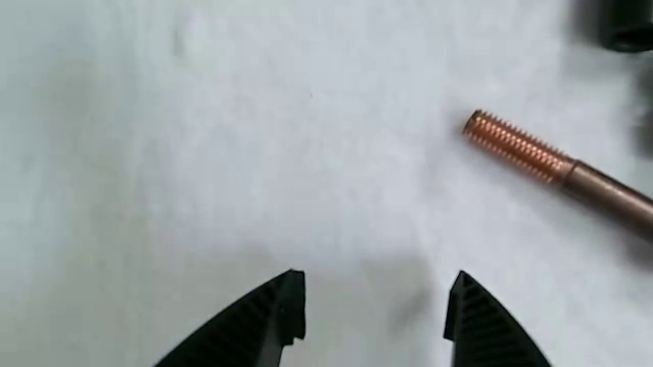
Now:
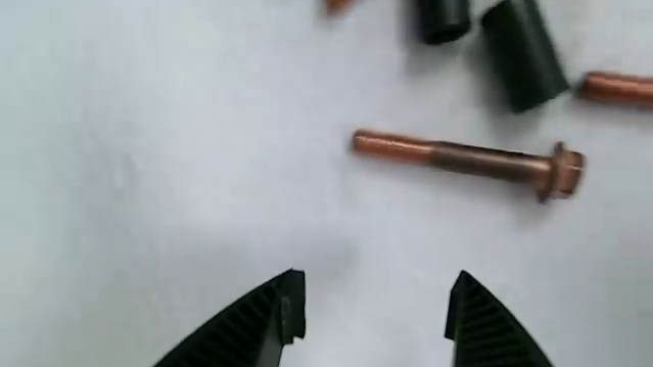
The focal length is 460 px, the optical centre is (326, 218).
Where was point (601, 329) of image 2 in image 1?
out of view
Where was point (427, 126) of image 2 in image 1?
[562, 139]
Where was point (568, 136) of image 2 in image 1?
out of view
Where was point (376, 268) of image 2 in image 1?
[437, 286]
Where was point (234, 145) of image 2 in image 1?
[317, 80]
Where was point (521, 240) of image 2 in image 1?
[629, 314]
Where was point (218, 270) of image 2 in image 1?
[239, 220]
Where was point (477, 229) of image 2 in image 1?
[580, 282]
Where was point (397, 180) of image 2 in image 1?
[501, 190]
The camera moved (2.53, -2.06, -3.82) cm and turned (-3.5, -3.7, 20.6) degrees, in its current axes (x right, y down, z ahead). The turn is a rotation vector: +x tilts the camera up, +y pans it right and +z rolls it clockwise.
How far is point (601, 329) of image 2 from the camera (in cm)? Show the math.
Same point in image 1: out of view, so can't triangulate
Depth by eye ≈ 15.4 cm
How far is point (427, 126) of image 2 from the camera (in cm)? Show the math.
Same point in image 1: (562, 139)
Lens distortion: small
Without the rotation = (562, 139) rotated by (3.5, 3.7, -20.6) degrees = (554, 19)
Shift in x = 554 − 427 = 127 px
Pixels from centre = 554 − 326 = 228 px
Depth = (focal length × move right − pixels from centre × move ahead) / shift = (460 × 2.53 − 228 × (-3.82)) / 127 = (1163.8 − (-870.96)) / 127 = 2034.76 / 127 = 16.0 cm
